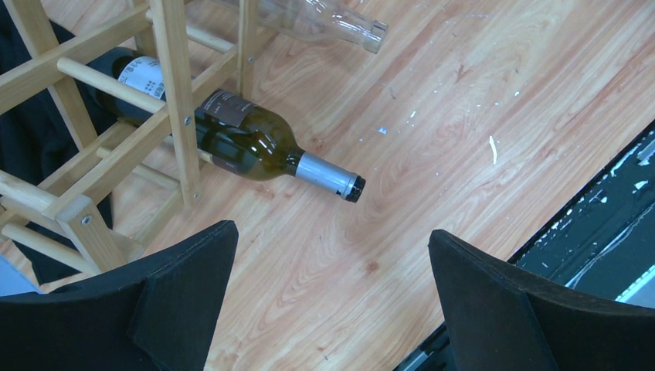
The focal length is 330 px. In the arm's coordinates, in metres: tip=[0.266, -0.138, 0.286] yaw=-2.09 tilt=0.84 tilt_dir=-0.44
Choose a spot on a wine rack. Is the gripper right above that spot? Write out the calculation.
Wine rack: at (55, 204)
Spot straight below the gripper: (350, 200)
Gap right in the image ≈ -0.166 m
Gap up in the image ≈ 0.004 m
Image right, in the arm's axes = (cos(yaw), sin(yaw)) = (cos(-2.09), sin(-2.09)) = (-0.496, -0.868)
Image up, in the arm's axes = (-sin(yaw), cos(yaw)) = (0.868, -0.496)
Move = gap right × image right + gap up × image up = -0.166 × (-0.496, -0.868) + 0.004 × (0.868, -0.496) = (0.086, 0.142) m
Goal = tip + move = (0.266, -0.138) + (0.086, 0.142) = (0.352, 0.004) m
Length of the move = √(0.086² + 0.142²) = 0.166 m
Lined up (within 0.02 m)? 0.166 ≥ 0.02, so no
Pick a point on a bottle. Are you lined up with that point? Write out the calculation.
Bottle: at (244, 134)
Spot straight below the gripper: (350, 200)
Gap right in the image ≈ -0.098 m
Gap up in the image ≈ 0.060 m
Image right, in the arm's axes = (cos(yaw), sin(yaw)) = (cos(-2.09), sin(-2.09)) = (-0.496, -0.868)
Image up, in the arm's axes = (-sin(yaw), cos(yaw)) = (0.868, -0.496)
Move = gap right × image right + gap up × image up = -0.098 × (-0.496, -0.868) + 0.060 × (0.868, -0.496) = (0.101, 0.055) m
Goal = tip + move = (0.266, -0.138) + (0.101, 0.055) = (0.367, -0.083) m
Length of the move = √(0.101² + 0.055²) = 0.115 m
Lined up (within 0.02 m)? 0.115 ≥ 0.02, so no
